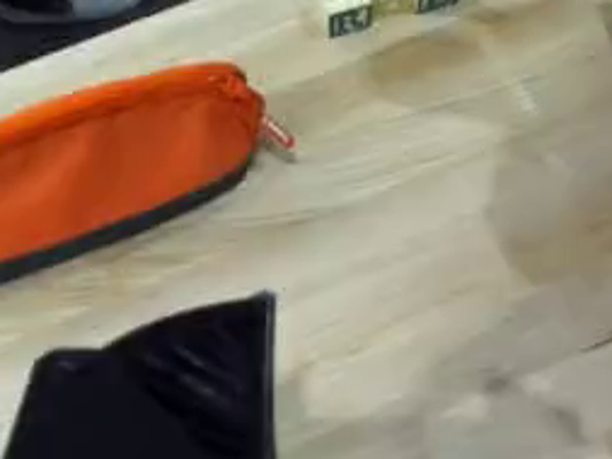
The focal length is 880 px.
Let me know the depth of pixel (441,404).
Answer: 50.7 centimeters.
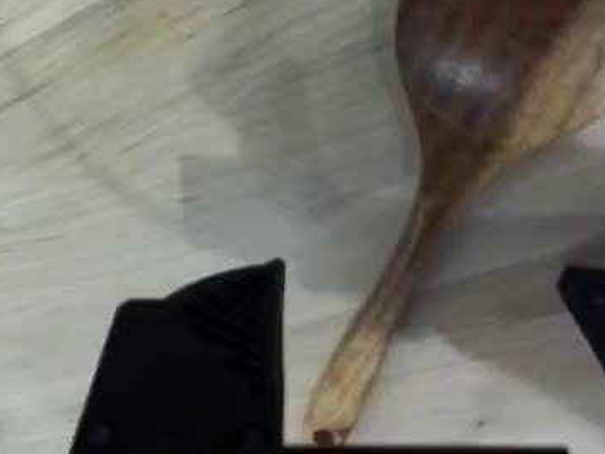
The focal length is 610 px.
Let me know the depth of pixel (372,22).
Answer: 18.2 centimeters.
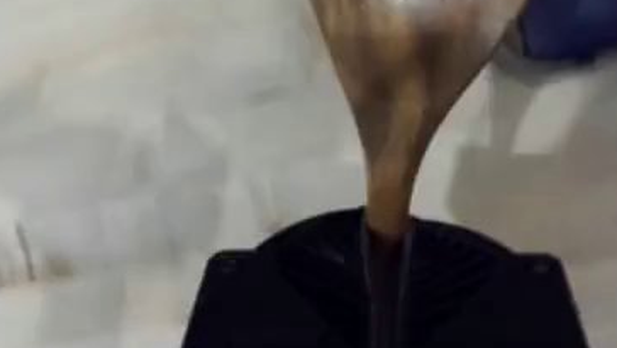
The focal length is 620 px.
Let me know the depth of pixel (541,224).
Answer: 35.9 centimeters.
